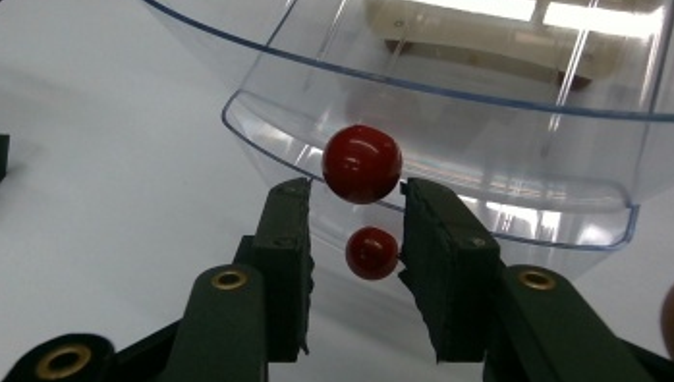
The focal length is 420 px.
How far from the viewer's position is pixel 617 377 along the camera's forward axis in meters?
0.051

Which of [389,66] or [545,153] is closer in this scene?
[545,153]

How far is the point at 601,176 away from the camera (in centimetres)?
18.3

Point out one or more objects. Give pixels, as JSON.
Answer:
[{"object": "clear bin", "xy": [454, 80]}]

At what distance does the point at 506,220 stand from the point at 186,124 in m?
0.169

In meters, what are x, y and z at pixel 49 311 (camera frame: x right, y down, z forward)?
(-0.120, 0.051, 0.170)

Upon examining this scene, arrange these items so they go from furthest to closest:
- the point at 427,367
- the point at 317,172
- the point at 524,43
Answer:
the point at 524,43
the point at 317,172
the point at 427,367

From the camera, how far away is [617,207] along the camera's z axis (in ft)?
0.572

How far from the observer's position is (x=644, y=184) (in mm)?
179

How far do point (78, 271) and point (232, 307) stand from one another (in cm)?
15.5

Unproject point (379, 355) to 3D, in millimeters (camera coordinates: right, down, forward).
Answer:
(15, 59, 149)

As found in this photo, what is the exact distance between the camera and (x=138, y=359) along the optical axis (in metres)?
0.062

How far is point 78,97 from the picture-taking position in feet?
0.824

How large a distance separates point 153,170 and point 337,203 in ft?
0.319

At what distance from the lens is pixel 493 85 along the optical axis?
0.726 feet

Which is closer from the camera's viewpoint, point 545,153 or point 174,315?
point 174,315

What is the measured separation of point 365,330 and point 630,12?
0.773 feet

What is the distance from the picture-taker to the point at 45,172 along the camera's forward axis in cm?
21.7
